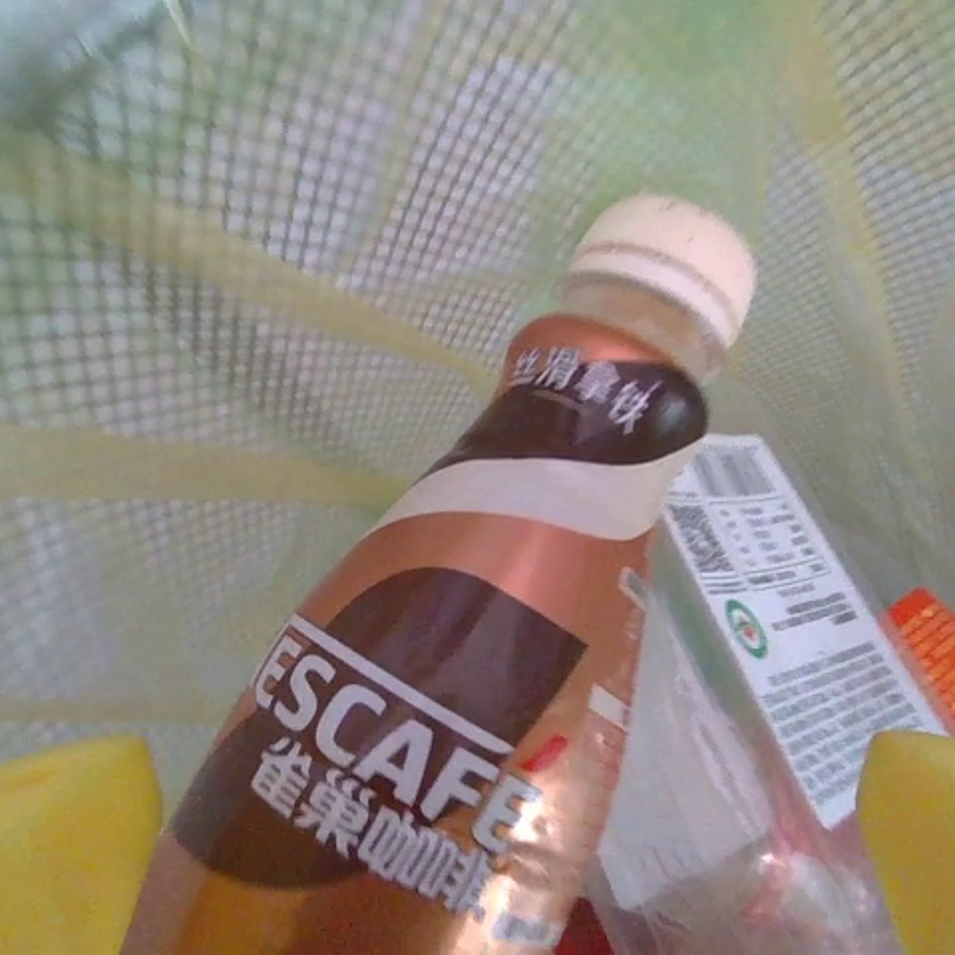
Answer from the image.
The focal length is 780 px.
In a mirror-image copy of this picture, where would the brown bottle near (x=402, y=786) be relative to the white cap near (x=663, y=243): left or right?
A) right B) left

A

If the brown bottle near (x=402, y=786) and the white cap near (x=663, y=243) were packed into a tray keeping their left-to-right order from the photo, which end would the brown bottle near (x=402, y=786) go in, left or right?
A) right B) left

B

